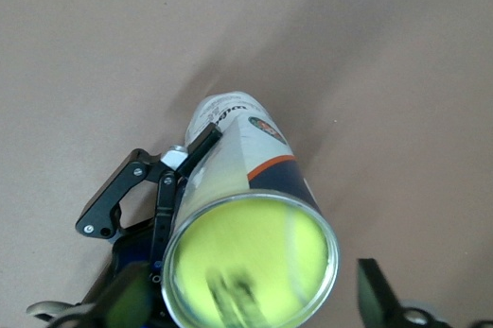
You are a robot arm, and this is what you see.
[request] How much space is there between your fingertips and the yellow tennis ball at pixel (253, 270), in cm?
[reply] about 1.8 centimeters
